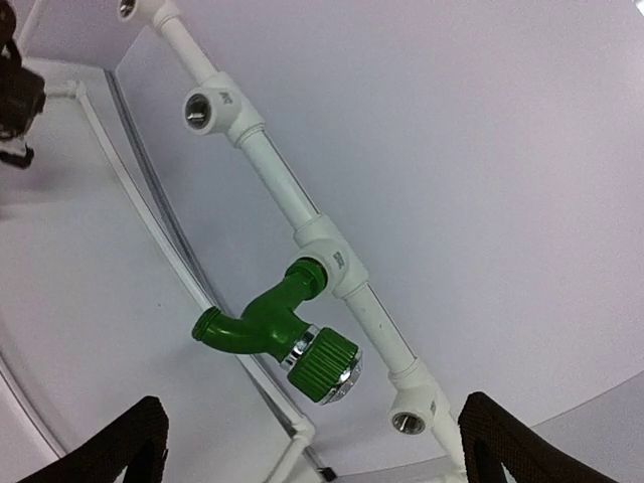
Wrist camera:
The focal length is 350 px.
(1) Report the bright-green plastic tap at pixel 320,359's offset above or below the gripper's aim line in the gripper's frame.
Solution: It's 1.6 inches down.
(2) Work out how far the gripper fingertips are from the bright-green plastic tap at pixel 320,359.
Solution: Distance is 3.0 inches.
